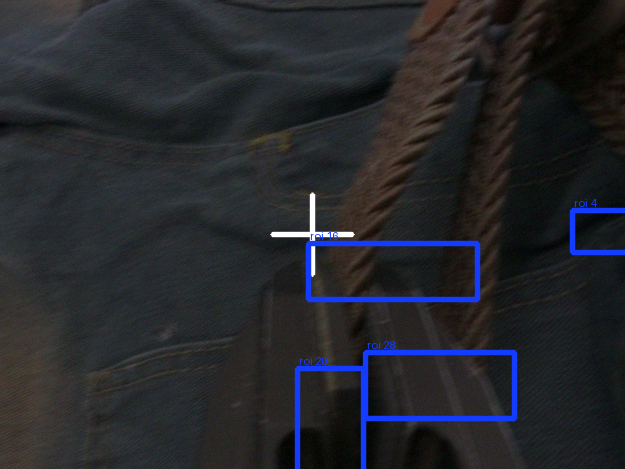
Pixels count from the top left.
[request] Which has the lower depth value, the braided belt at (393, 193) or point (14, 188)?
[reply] braided belt at (393, 193)
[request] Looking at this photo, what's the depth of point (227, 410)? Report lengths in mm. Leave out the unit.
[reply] 62
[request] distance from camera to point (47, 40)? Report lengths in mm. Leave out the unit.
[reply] 230
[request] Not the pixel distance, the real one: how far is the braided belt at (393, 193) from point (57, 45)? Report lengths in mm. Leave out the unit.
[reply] 196
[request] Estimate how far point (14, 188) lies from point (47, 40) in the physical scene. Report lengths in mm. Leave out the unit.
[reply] 72
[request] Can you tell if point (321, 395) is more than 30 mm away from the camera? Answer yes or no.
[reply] Yes
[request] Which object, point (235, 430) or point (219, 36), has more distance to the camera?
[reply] point (219, 36)
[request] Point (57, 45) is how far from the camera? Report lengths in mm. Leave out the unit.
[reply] 215
